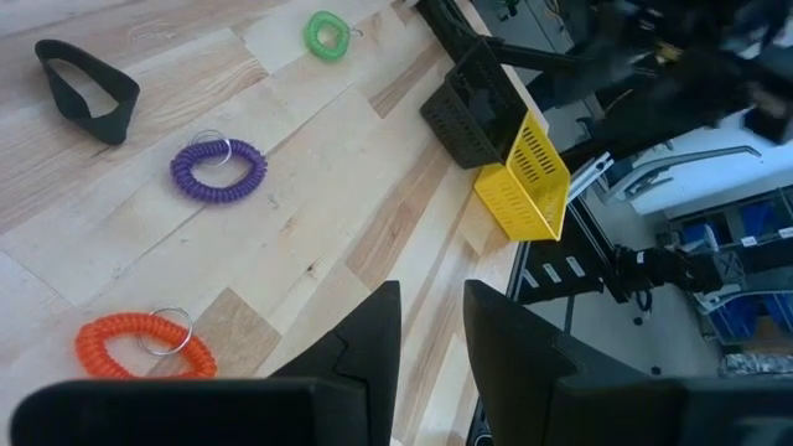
<question>Ignoring left-right and up-down, how far ahead of the fingers along the gripper's axis is the spot at <464, 112>? I need it in centimetres. Number only.</question>
<answer>32.8</answer>
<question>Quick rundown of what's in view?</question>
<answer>Orange, purple and green coil bands, a dark fabric-like loop, a black basket and a yellow basket on a wood table, with robot hardware and blue bins in the background.</answer>
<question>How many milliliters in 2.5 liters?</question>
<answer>2,500 mL</answer>
<question>Work out how far left or right the spot at <464, 112> is from the claw. I need it in centimetres. Number only. Count right as positive.</question>
<answer>5.5</answer>
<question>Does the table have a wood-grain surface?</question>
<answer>Yes, it does</answer>
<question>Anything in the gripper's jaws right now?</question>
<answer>No, they're empty</answer>
